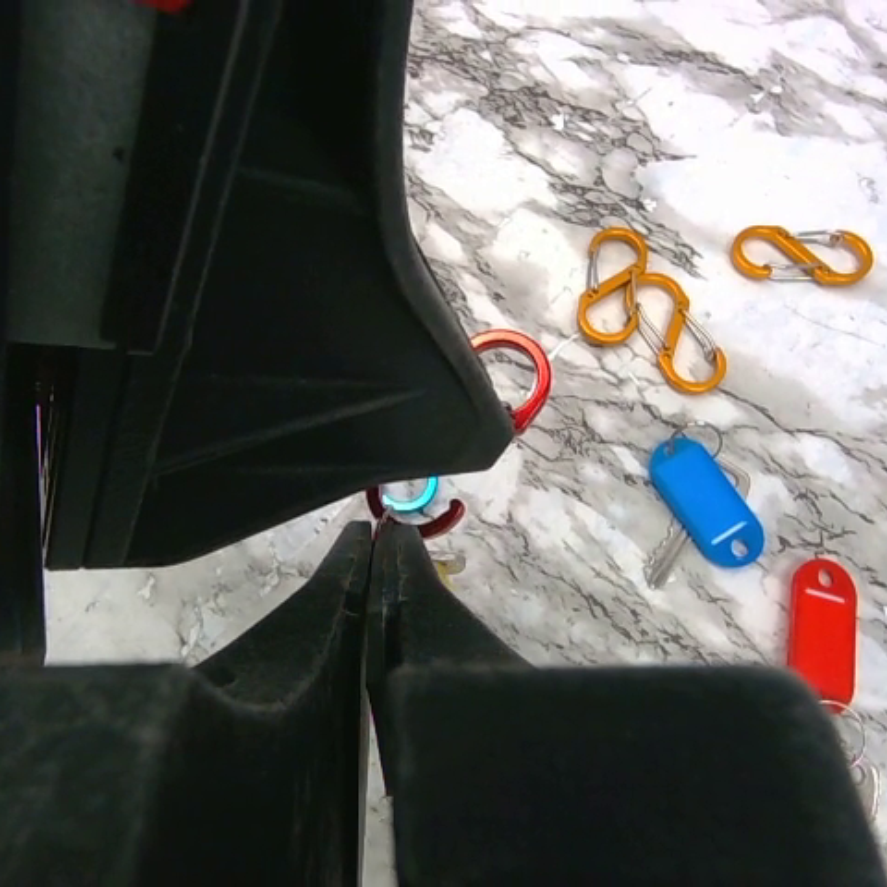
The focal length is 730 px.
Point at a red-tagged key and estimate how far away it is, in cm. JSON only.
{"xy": [821, 655], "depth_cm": 22.4}
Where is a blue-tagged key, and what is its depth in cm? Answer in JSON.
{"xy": [706, 503], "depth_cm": 24.3}
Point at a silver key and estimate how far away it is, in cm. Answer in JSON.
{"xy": [669, 553], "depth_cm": 24.3}
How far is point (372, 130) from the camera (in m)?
0.074
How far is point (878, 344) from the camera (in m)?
0.266
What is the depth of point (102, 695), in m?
0.033
